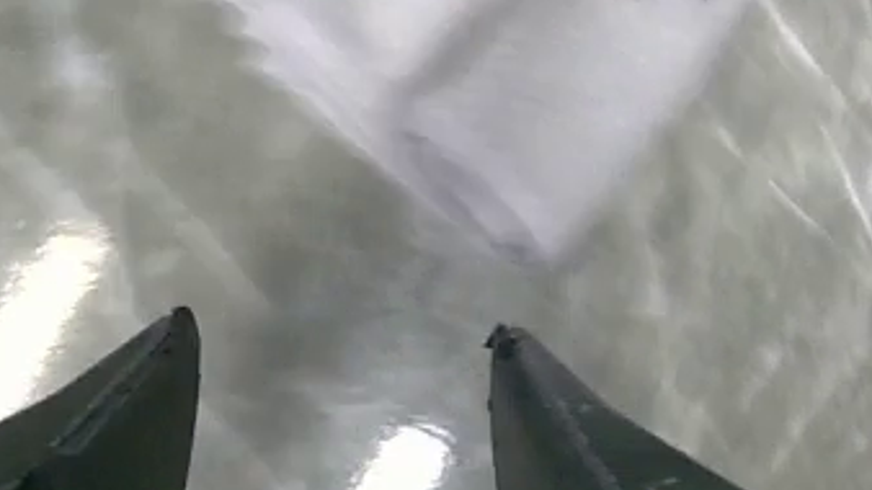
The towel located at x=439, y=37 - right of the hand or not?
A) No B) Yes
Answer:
B
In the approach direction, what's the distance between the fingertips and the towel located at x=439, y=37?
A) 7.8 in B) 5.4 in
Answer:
B
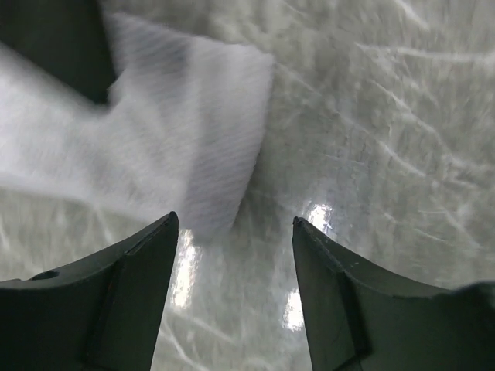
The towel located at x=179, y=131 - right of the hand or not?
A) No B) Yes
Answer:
A
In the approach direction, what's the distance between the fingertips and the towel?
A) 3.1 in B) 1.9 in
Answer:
A
